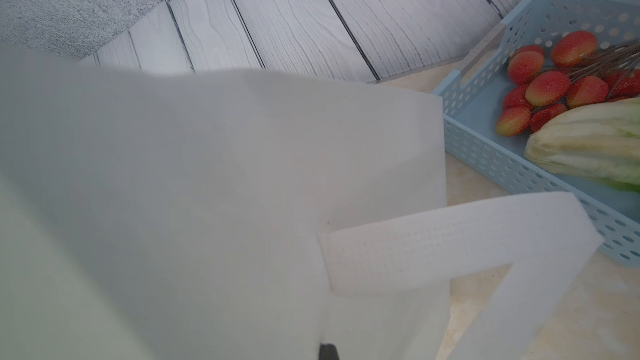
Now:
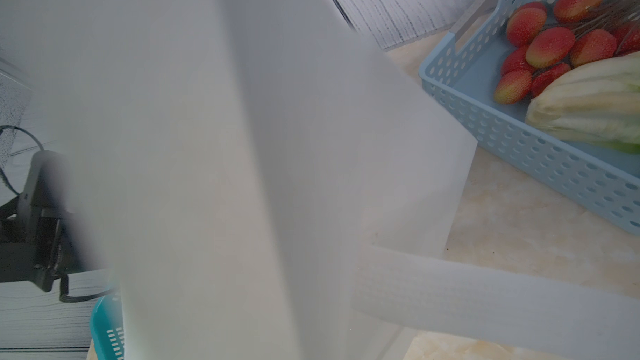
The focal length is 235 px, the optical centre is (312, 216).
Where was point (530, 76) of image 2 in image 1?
[529, 113]
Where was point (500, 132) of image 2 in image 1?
[501, 164]
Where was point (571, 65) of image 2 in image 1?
[567, 106]
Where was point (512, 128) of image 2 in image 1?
[512, 161]
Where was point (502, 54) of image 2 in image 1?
[503, 89]
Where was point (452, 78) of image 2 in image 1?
[456, 109]
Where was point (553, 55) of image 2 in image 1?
[550, 96]
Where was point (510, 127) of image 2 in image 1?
[510, 160]
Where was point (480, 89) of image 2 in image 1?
[482, 121]
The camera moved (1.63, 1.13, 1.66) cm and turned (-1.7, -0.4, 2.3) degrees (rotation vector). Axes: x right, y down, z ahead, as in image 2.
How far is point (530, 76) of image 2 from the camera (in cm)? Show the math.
In image 1: (529, 113)
Lens distortion: small, but non-square pixels can throw off triangulation
Depth by eye ≈ 28.4 cm
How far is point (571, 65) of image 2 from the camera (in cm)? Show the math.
In image 1: (567, 106)
Lens distortion: small, but non-square pixels can throw off triangulation
Depth by eye ≈ 26.5 cm
